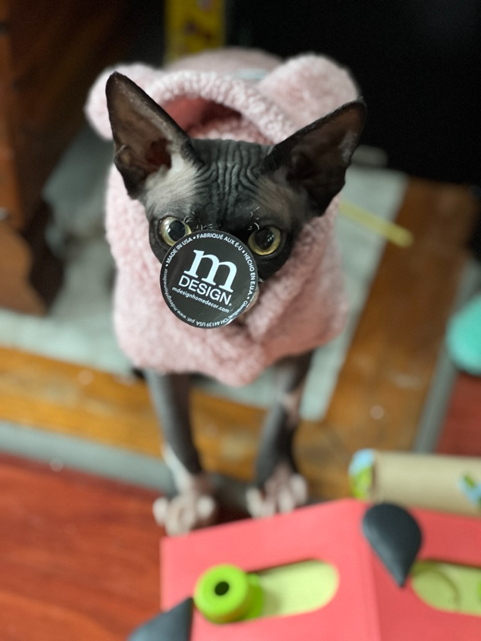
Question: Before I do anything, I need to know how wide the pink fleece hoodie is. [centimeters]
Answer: 12.9

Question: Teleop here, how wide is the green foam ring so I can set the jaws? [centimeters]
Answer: 3.3

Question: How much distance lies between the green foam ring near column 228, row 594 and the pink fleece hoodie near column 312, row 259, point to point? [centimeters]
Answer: 19.7

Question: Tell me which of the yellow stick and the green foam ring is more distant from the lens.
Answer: yellow stick

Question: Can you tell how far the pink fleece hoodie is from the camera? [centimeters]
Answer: 56.2

